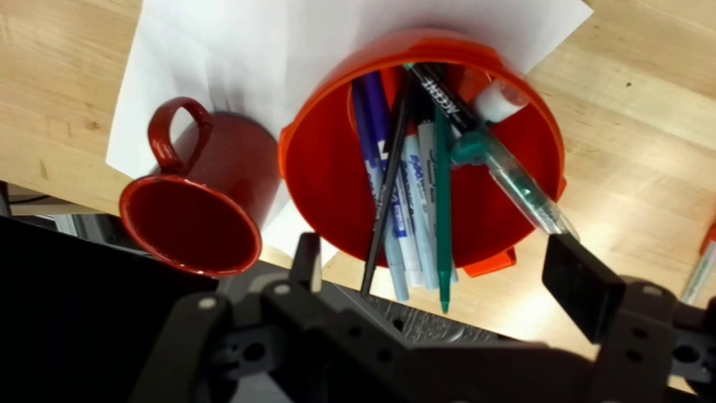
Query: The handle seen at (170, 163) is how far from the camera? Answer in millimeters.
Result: 243 mm
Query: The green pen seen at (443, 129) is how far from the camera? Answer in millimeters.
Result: 217 mm
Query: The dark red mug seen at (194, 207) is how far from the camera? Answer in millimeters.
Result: 311 mm
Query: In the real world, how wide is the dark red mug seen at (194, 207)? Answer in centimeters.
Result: 7.1 cm
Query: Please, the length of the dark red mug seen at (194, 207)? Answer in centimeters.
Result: 11.4 cm
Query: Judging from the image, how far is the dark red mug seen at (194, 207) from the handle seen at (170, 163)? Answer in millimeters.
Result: 75 mm
